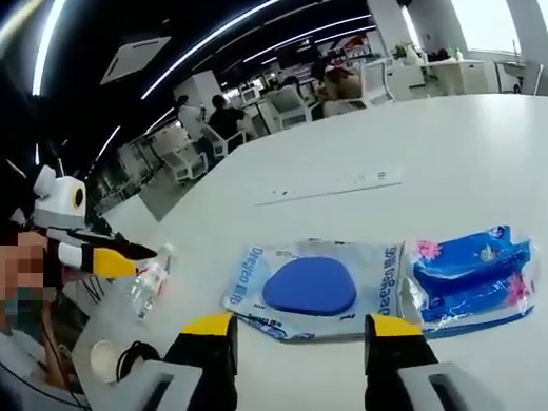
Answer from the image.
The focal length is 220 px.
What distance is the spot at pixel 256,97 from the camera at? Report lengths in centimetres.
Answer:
335 cm.
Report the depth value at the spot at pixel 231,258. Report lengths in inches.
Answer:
14 in.
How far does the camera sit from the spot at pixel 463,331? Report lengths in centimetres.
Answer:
11 cm.
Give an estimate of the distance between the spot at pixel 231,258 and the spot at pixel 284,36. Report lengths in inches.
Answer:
225 in.
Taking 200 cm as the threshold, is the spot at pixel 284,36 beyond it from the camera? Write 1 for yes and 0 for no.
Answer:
1
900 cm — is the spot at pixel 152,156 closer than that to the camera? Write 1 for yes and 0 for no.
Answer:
1
